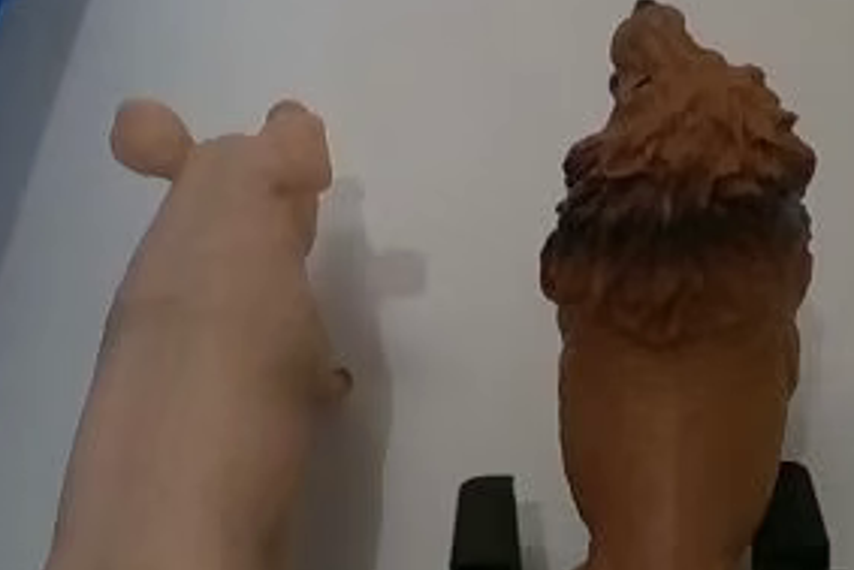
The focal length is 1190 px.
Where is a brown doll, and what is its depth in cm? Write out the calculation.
Position in the image: (677, 260)
Endpoints: (561, 366), (789, 395)
Span in the image = sqrt((789 - 561)^2 + (395 - 366)^2) = 230 px
Actual span ≈ 2.9 cm
Distance = focal length * actual span / span in the image = 1190 * 2.9 / 230 = 15.0 cm
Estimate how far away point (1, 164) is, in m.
0.211
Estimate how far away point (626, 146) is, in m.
0.147
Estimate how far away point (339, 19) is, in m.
0.224
